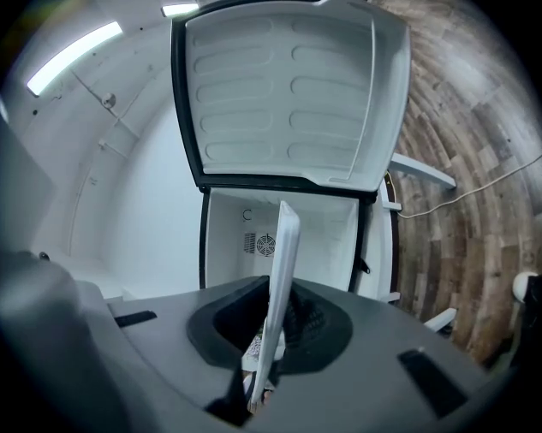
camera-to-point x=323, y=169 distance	24.5cm
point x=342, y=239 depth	37.6cm
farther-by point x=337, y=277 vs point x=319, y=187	8.4cm
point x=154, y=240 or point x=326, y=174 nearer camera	Point x=326, y=174
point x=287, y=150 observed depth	23.7cm
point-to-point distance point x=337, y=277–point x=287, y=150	39.1cm
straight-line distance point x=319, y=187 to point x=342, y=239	20.3cm
